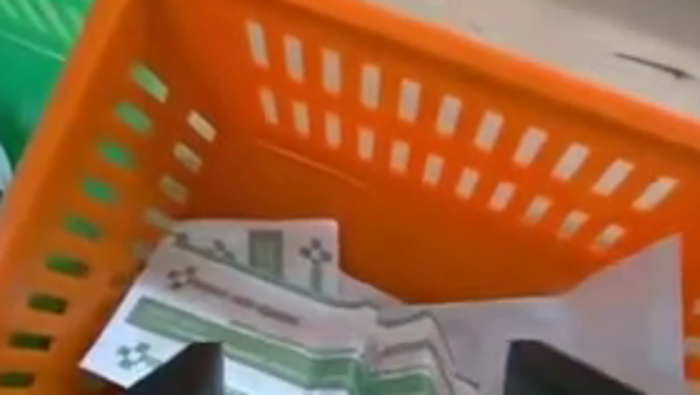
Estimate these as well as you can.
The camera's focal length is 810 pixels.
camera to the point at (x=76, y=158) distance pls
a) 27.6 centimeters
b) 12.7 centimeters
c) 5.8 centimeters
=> b) 12.7 centimeters
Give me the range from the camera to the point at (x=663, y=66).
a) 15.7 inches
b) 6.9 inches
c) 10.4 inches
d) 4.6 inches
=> b) 6.9 inches
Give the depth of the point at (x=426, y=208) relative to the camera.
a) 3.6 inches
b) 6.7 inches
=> b) 6.7 inches
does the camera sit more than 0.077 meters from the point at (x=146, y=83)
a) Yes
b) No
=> a) Yes
